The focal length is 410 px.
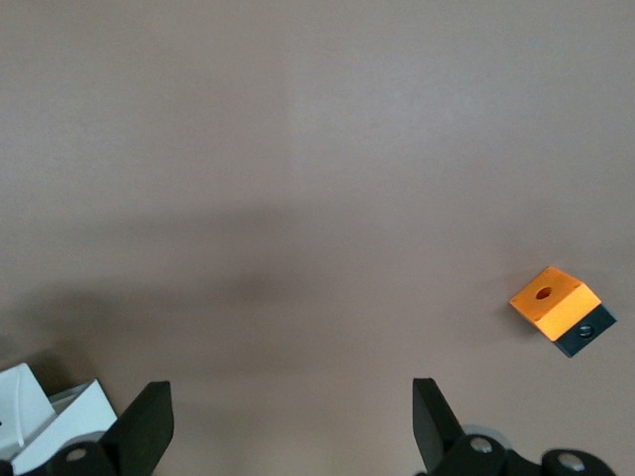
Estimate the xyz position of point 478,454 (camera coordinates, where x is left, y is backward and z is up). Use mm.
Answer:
(-40, -100, -53)

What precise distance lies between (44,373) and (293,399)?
0.362 m

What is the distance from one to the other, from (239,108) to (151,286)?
0.266m

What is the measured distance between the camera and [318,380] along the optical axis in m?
0.582

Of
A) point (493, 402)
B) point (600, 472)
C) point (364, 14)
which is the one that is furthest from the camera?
point (493, 402)

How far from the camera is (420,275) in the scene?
54.5cm

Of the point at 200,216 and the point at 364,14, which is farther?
the point at 200,216

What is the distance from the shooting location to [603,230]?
52.6 cm

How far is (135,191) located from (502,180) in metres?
0.471

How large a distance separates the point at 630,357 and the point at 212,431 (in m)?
0.605

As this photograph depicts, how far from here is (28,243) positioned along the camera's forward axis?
21.68 inches

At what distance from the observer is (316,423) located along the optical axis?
0.597 metres

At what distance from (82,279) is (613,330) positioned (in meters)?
0.733

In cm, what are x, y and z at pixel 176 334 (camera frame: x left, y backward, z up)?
(19.7, -57.2, -13.5)

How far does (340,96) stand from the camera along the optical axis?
0.500 metres

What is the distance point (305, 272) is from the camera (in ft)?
1.800

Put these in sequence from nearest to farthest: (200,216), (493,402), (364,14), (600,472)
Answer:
(600,472), (364,14), (200,216), (493,402)

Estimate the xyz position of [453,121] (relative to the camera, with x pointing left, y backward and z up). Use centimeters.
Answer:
(-16.8, -50.2, 14.4)

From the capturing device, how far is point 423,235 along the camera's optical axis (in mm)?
534

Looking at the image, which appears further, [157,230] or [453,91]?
[157,230]

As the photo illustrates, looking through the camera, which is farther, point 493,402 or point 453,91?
point 493,402

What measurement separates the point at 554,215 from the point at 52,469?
569 millimetres

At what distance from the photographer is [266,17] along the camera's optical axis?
48.3cm
